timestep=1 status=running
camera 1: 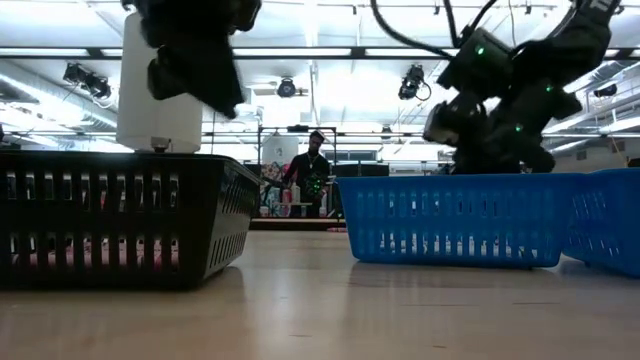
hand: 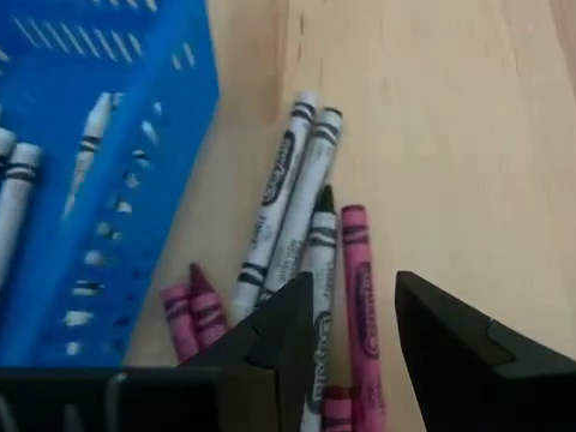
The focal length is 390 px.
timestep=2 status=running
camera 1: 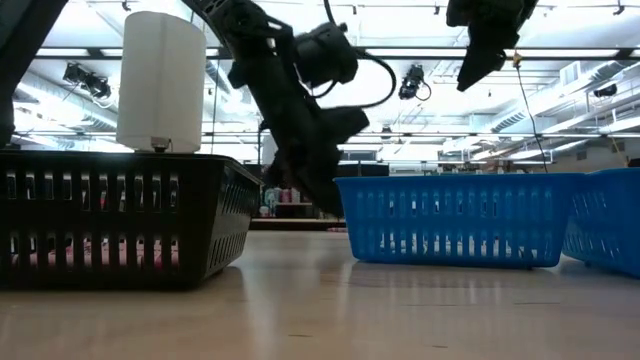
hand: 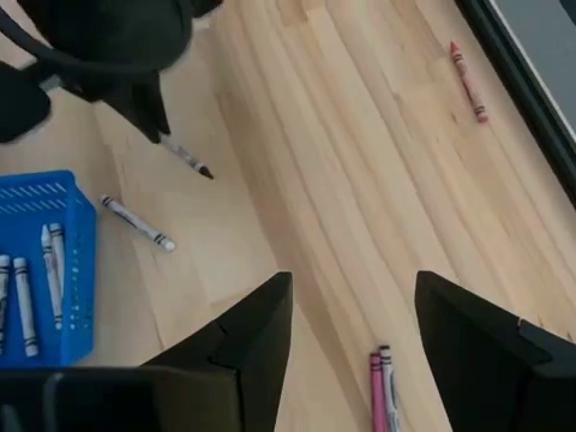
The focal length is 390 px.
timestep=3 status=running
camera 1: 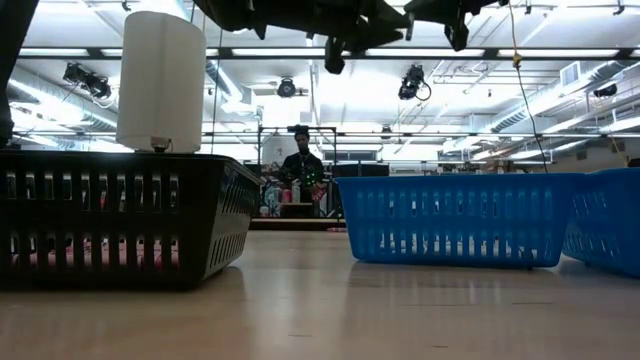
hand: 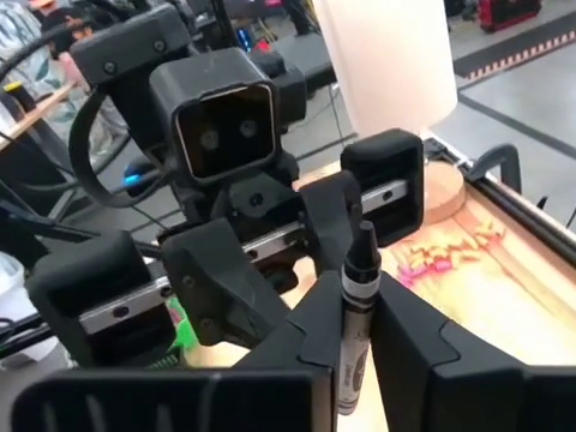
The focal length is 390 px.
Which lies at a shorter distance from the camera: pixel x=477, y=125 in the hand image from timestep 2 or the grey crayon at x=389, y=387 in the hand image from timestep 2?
The grey crayon at x=389, y=387 in the hand image from timestep 2
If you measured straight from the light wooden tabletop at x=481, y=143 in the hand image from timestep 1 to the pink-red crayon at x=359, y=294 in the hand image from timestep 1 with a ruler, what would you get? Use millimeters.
70 millimeters
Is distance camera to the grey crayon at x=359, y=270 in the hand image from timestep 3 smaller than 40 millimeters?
Nope
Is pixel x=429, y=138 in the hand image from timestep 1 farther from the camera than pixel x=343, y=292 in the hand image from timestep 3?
Yep
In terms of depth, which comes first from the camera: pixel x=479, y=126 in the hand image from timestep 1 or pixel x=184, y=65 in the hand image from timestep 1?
Pixel x=184, y=65 in the hand image from timestep 1
